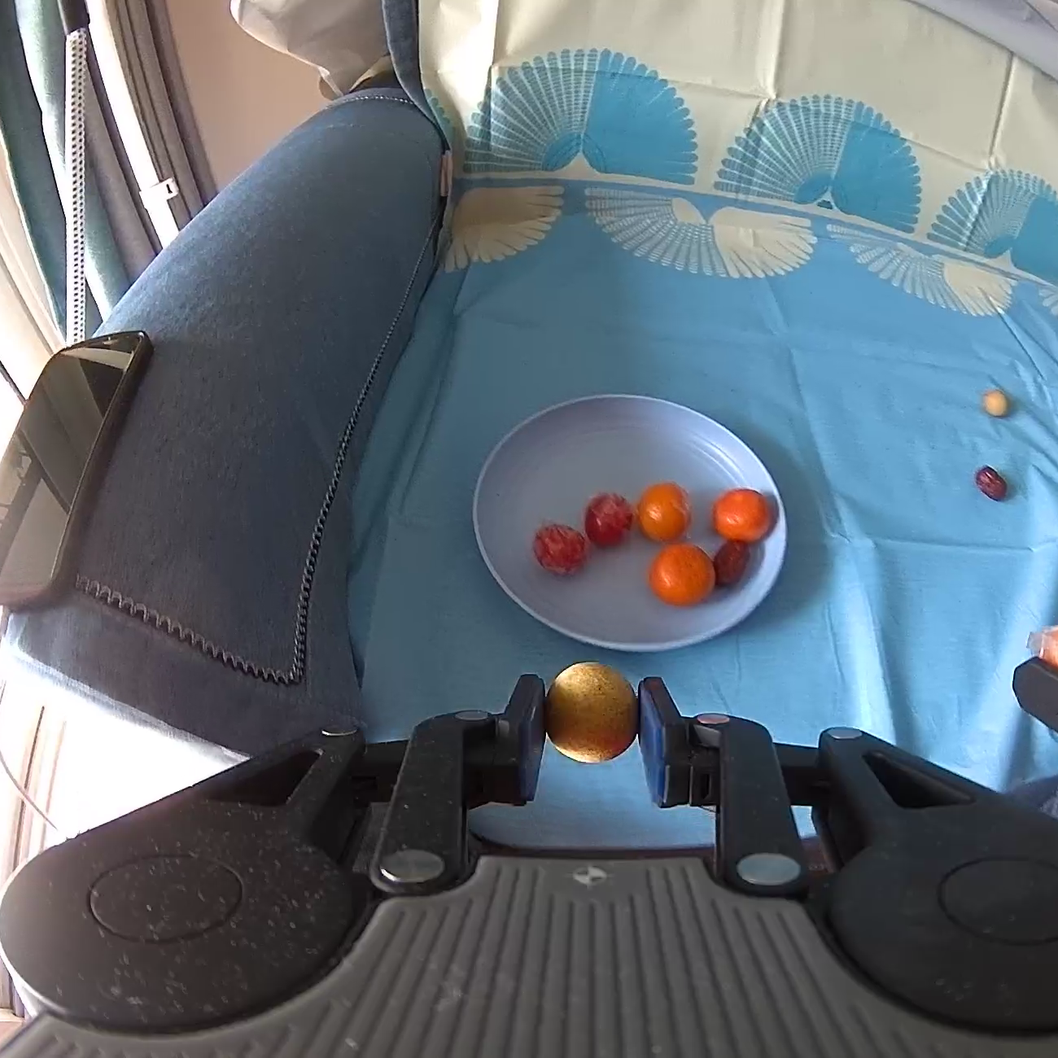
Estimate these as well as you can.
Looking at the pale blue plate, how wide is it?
~7.9 inches
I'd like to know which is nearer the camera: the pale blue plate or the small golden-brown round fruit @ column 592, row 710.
the small golden-brown round fruit
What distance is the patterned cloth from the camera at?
~20.7 inches
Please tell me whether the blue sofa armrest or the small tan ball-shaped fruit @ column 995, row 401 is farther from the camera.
the small tan ball-shaped fruit
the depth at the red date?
~16.7 inches
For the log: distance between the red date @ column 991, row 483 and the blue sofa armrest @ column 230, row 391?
~21.5 inches
